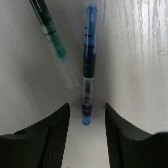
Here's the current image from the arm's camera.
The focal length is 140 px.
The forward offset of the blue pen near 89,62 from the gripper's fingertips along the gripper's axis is 0.009 metres.
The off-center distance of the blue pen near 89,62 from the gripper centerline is 0.004 metres to the right.
